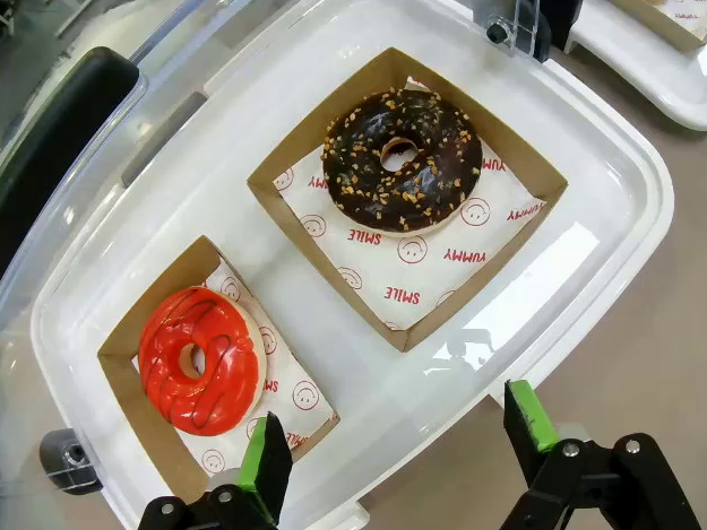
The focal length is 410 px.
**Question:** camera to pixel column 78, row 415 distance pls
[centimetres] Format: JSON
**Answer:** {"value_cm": 26.7}

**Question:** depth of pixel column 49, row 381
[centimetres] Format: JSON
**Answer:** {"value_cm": 27.3}

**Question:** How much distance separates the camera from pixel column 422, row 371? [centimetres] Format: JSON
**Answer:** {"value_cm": 23.0}

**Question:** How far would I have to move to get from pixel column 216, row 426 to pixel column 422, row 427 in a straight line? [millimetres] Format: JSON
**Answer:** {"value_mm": 123}

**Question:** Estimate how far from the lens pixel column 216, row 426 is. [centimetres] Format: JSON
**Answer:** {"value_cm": 22.5}

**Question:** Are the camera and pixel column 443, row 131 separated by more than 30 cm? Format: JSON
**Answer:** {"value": false}

